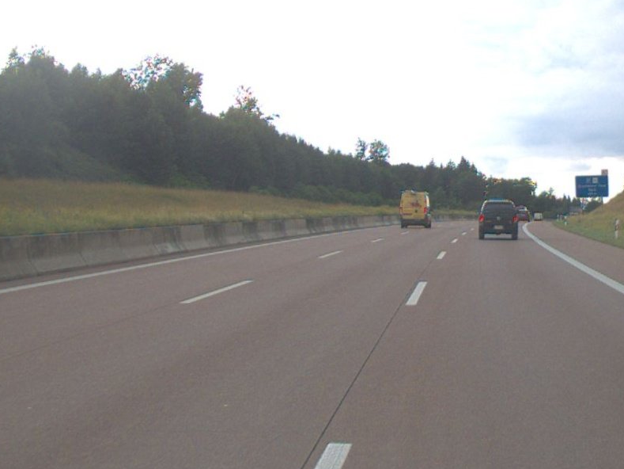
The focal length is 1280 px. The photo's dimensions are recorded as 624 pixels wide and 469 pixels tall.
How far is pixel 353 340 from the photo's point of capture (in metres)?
14.6

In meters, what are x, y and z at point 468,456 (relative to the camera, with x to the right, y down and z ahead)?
(0.96, 1.30, 7.86)

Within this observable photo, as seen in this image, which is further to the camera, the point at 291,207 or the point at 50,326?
the point at 291,207

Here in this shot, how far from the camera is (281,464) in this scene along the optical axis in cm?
768

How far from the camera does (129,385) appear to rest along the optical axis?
11.1 m

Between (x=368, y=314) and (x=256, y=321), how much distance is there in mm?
1745

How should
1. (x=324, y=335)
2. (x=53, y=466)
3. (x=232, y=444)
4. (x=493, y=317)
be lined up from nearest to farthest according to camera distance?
(x=53, y=466) < (x=232, y=444) < (x=324, y=335) < (x=493, y=317)

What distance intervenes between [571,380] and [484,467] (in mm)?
3820

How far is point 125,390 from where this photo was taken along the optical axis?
10.8m

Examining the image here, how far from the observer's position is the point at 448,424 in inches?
356

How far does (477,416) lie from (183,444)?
225 cm

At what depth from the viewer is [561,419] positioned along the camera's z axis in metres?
9.14

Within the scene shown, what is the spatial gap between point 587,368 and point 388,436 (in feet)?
13.1

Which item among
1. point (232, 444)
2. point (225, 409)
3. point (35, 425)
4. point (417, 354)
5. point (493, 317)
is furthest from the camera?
point (493, 317)

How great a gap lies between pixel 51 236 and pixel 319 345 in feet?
53.0

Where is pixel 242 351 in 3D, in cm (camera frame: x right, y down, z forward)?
(-72, 117, 1364)

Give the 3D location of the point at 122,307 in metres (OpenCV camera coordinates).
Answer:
(-2.73, 1.01, 19.04)

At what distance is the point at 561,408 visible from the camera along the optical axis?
960cm

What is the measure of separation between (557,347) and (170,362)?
4236mm

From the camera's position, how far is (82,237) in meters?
31.3

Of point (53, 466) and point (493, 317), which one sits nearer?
point (53, 466)

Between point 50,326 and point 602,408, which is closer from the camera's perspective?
point 602,408

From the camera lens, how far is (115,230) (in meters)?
34.4
